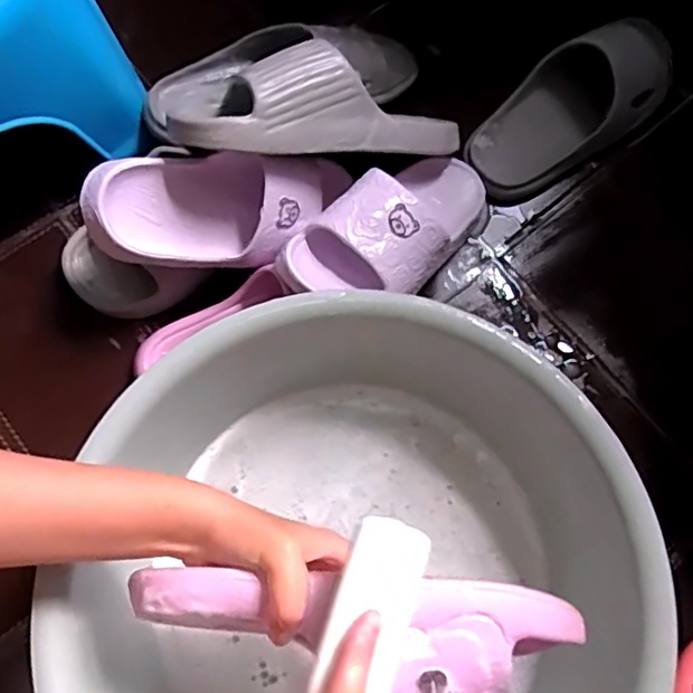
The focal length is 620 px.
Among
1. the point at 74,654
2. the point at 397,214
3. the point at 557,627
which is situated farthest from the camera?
the point at 397,214

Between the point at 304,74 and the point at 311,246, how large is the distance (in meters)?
0.135

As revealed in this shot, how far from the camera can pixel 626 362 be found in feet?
1.952

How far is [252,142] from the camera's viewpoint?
0.480 meters

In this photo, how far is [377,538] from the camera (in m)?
0.299

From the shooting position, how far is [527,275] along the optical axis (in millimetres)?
617

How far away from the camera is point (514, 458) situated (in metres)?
0.518

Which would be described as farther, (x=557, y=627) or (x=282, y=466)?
(x=282, y=466)

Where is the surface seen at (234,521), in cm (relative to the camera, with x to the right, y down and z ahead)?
(-6.0, 9.4, 33.6)

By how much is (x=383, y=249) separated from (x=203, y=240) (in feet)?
0.503

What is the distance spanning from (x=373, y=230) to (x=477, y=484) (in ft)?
0.749

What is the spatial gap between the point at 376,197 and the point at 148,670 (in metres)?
0.388

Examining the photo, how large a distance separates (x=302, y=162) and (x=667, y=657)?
0.471 metres

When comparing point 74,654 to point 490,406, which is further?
point 490,406

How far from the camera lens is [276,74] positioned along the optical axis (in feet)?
1.602

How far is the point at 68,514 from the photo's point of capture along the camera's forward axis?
0.321m

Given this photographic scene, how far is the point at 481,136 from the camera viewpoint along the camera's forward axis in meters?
0.642

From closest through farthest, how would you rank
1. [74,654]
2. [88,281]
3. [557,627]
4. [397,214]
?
1. [557,627]
2. [74,654]
3. [397,214]
4. [88,281]

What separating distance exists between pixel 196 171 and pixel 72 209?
0.177 m

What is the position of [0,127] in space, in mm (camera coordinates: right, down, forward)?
(-275, -174, 497)

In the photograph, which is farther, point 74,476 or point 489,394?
point 489,394

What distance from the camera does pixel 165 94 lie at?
61.1 centimetres

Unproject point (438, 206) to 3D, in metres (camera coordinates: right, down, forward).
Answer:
(0.088, -0.133, 0.594)
